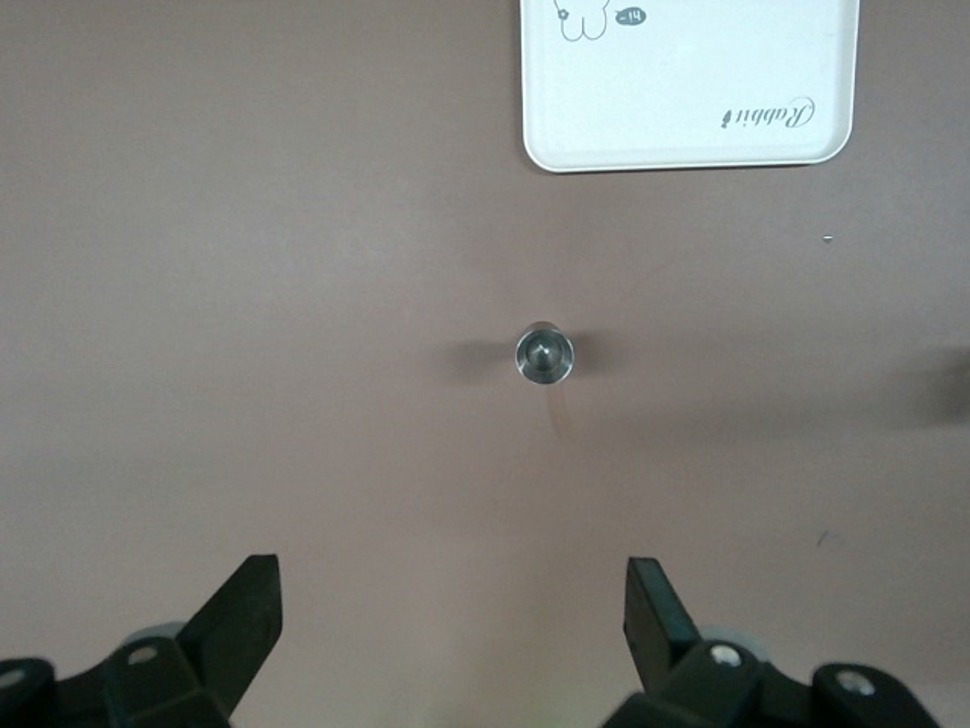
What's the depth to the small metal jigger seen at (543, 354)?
~23.0 in
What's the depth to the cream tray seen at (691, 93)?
~22.0 in
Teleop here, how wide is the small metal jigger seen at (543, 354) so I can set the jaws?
~2.3 in
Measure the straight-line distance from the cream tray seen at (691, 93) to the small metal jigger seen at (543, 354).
~11.3 in
